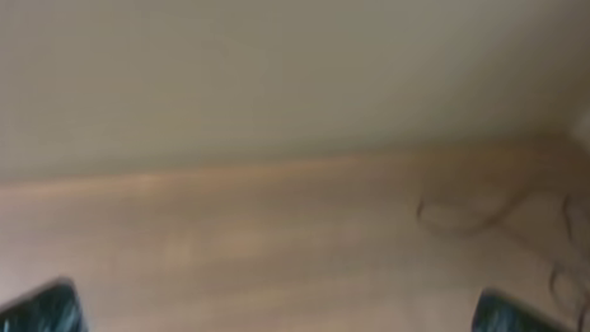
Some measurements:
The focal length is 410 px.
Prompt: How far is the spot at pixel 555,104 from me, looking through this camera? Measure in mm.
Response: around 863 millimeters

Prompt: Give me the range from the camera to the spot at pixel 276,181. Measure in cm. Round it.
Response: around 70 centimeters

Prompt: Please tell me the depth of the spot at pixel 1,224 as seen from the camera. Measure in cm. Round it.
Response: around 57 centimeters

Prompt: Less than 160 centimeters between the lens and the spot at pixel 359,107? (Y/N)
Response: Y

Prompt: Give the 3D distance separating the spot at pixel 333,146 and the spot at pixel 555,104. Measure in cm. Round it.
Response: around 49 centimeters

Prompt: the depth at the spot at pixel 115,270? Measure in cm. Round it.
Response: around 55 centimeters

